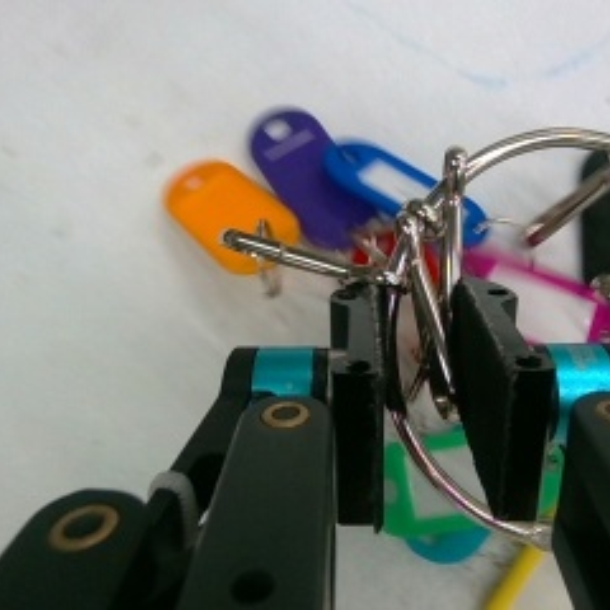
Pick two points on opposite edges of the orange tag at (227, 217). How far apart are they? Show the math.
Real span: about 2.3 cm
Edge pixels: (200, 245), (259, 186)
Span in the image = sqrt((259 - 200)^2 + (245 - 186)^2) = 83 px
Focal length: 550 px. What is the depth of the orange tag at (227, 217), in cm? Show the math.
Depth = focal length * real span / span in the image = 550 * 2.3 / 83 = 15.2 cm
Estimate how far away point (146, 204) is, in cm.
15.4
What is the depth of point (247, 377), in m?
0.08
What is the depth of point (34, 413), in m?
0.14
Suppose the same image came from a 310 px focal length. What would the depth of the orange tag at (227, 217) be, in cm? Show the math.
Depth = focal length * real span / span in the image = 310 * 2.3 / 83 = 8.6 cm
